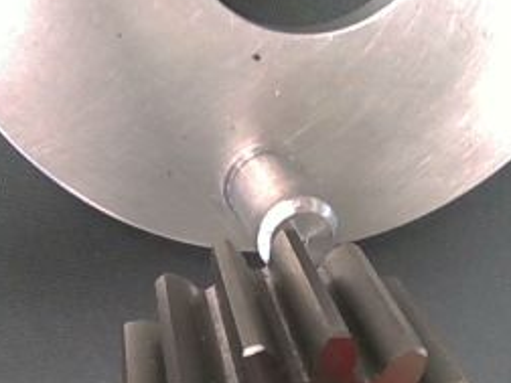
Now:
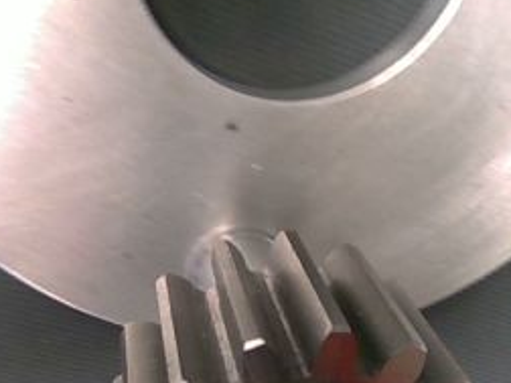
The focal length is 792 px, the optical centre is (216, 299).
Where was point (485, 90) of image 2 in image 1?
[472, 17]
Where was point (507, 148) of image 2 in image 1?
[491, 72]
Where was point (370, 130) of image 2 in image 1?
[375, 56]
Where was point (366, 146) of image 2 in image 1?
[372, 70]
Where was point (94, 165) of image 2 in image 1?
[142, 93]
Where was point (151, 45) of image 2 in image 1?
out of view
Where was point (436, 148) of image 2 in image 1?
[432, 70]
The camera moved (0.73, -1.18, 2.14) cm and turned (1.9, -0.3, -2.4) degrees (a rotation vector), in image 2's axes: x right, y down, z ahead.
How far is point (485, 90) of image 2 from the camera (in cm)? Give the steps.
Match in image 1: (472, 17)
Lens distortion: small
With the camera's turn undone = (472, 17) rotated by (-1.9, 0.3, 2.4) degrees = (485, 57)
Shift in y = 57 − 90 = -33 px
Pixels from centre = 57 − 299 = -242 px
Depth = (focal length × move down − pixels from centre × move ahead) ÷ shift = (792 × (-1.18) − (-242) × 2.14) ÷ (-33) = (-934.56 − (-517.88)) ÷ (-33) = -416.68 ÷ (-33) = 12.6 cm
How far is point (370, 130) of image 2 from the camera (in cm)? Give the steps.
Match in image 1: (375, 56)
Lens distortion: small
With the camera's turn undone = (375, 56) rotated by (-1.9, 0.3, 2.4) degrees = (387, 91)
Shift in y = 91 − 130 = -39 px
Pixels from centre = 91 − 299 = -208 px
Depth = (focal length × move down − pixels from centre × move ahead) ÷ shift = (792 × (-1.18) − (-208) × 2.14) ÷ (-39) = (-934.56 − (-445.12)) ÷ (-39) = -489.44 ÷ (-39) = 12.5 cm
